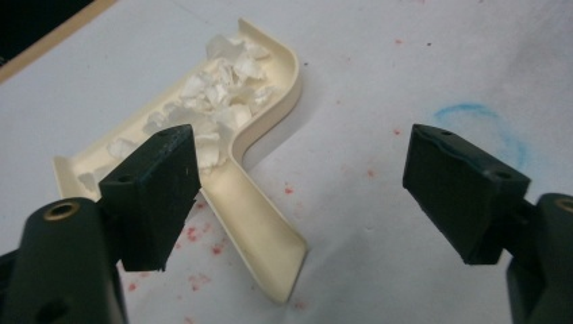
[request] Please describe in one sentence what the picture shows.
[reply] A cream dustpan-like object holding crumpled white scraps lies on a pale, marked surface, with parts of a gripper visible in the foreground.
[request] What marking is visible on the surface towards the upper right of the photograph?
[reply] There is a faint, incomplete blue ring.
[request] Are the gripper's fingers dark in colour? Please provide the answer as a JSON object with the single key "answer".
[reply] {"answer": "yes"}
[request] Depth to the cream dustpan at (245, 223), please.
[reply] Approximately 16.3 cm.
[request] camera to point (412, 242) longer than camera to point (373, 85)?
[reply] Nope.
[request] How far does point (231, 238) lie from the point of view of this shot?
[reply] Approximately 15.2 cm.
